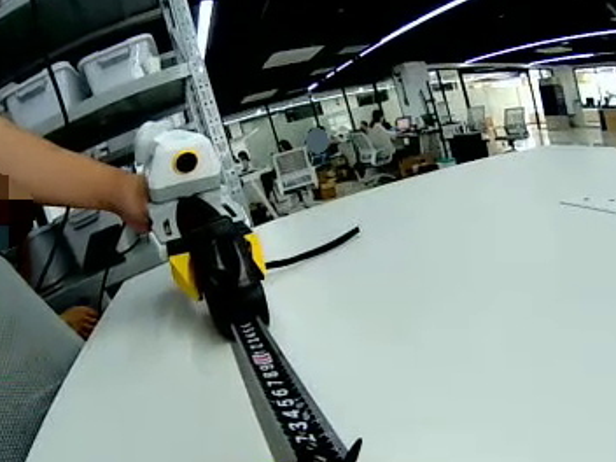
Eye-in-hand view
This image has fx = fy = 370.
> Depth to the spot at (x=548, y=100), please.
494.0 cm
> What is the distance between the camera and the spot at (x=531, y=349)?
15.6 cm
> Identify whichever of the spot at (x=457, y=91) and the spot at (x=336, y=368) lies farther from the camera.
the spot at (x=457, y=91)
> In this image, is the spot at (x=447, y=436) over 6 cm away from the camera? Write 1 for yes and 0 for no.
1
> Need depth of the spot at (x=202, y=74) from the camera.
104.4 cm
